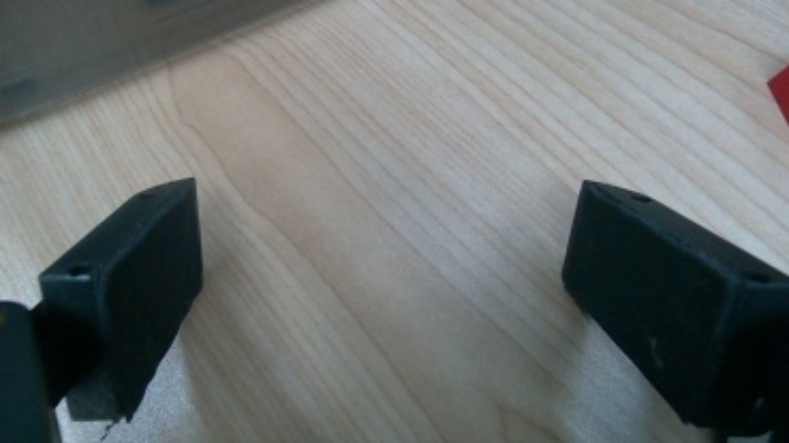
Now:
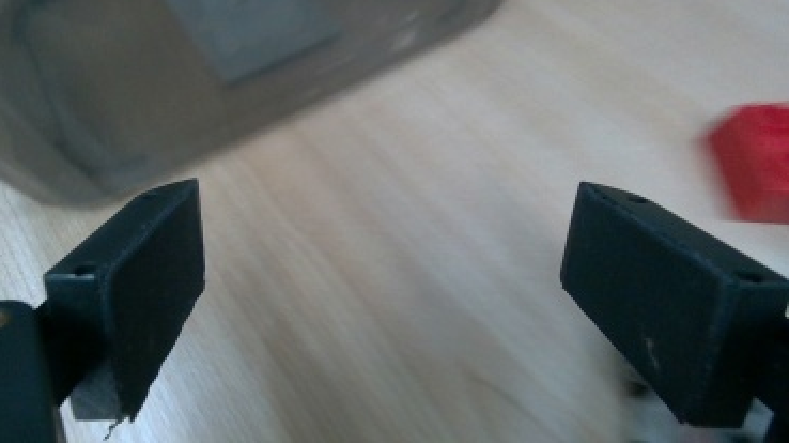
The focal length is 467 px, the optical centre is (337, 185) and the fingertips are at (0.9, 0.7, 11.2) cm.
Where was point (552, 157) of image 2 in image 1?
[587, 111]
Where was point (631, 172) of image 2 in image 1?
[691, 125]
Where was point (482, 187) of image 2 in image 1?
[499, 152]
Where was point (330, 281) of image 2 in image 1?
[304, 281]
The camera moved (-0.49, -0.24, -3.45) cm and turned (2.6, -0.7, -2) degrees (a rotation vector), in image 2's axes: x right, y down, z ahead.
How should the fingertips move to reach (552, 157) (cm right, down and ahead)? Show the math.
Same point in image 1: (587, 111)
Lens distortion: small
Corrected for the turn = (587, 111) rotated by (-2.6, 0.7, 2) degrees = (595, 141)
Disparity in x = 595 − 552 = 43 px
Pixels from centre = 595 − 337 = 258 px
Depth = (focal length × move right − pixels from centre × move ahead) / disparity = (467 × (-0.49) − 258 × (-3.45)) / 43 = (-228.83 − (-890.1)) / 43 = 661.27 / 43 = 15.4 cm
Right of the camera = (x − centre x) × depth / focal length = (552 − 337) × 15.4 / 467 = 7.1 cm
Down from the camera = (y − centre y) × depth / focal length = (157 − 185) × 15.4 / 467 = -0.9 cm
Offset = (right, down, depth) − fingertips = (7.1, -0.9, 15.4) − (0.9, 0.7, 11.2) = (6.2, -1.6, 4.2) cm
If I closed now, would that point be between the fingertips? no
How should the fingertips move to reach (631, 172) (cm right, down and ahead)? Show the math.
Same point in image 1: (691, 125)
Lens distortion: small
Corrected for the turn = (691, 125) rotated by (-2.6, 0.7, 2) degrees = (700, 158)
Disparity in x = 700 − 631 = 69 px
Pixels from centre = 700 − 337 = 363 px
Depth = (focal length × move right − pixels from centre × move ahead) / disparity = (467 × (-0.49) − 363 × (-3.45)) / 69 = (-228.83 − (-1252.35)) / 69 = 1023.52 / 69 = 14.8 cm
Right of the camera = (x − centre x) × depth / focal length = (631 − 337) × 14.8 / 467 = 9.3 cm
Down from the camera = (y − centre y) × depth / focal length = (172 − 185) × 14.8 / 467 = -0.4 cm
Offset = (right, down, depth) − fingertips = (9.3, -0.4, 14.8) − (0.9, 0.7, 11.2) = (8.4, -1.1, 3.6) cm
If I closed now, would that point be between the fingertips? no
